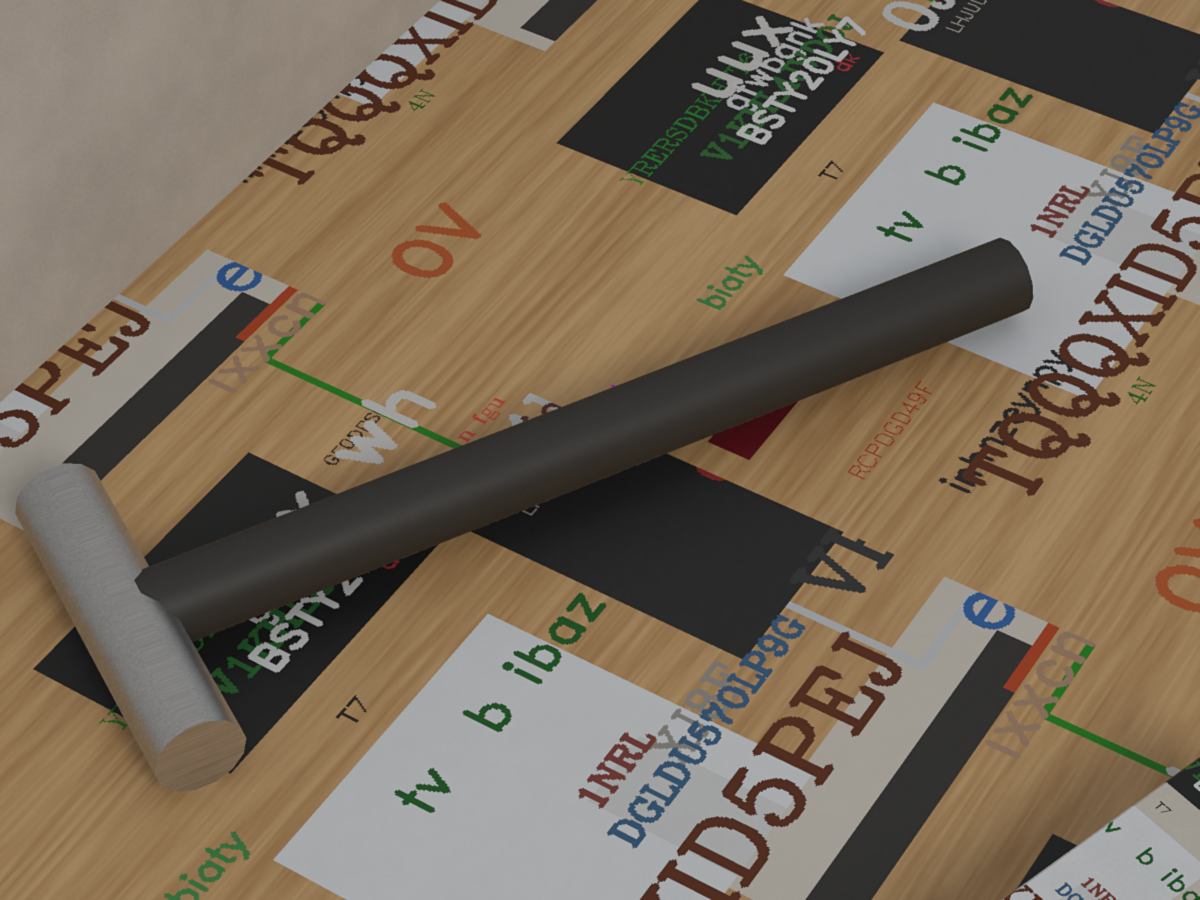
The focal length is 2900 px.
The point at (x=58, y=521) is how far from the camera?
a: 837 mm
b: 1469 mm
a
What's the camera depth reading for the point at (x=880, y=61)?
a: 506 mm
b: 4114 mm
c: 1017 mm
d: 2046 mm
c
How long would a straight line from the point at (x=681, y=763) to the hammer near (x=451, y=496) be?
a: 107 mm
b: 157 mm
a
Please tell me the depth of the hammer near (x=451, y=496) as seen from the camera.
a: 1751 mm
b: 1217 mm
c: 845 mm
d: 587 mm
c
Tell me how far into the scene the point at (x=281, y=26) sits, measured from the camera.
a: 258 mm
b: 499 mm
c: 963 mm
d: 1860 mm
c
